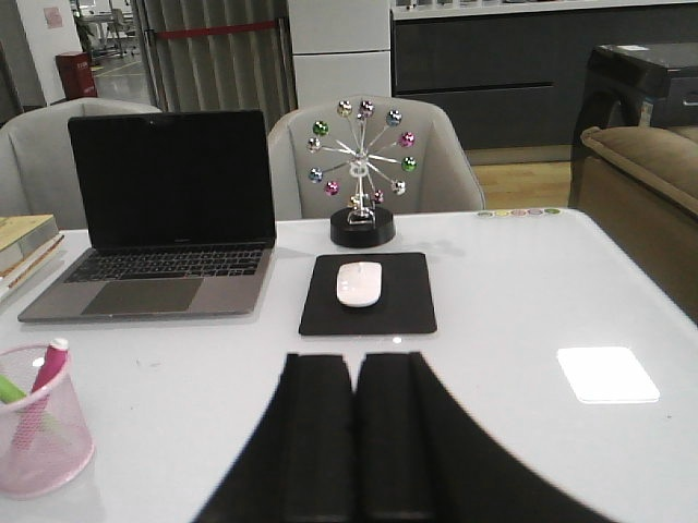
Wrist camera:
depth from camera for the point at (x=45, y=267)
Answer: The point at (x=45, y=267) sits about 33.0 inches away.
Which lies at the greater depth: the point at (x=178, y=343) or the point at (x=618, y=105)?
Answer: That's the point at (x=618, y=105).
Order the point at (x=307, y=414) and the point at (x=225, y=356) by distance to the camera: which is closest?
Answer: Pretty sure it's the point at (x=307, y=414).
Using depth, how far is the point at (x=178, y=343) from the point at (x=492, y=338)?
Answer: Estimated: 14.3 inches.
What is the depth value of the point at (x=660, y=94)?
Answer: Close to 64.3 inches.
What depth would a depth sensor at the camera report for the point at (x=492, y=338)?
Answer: Roughly 23.9 inches.
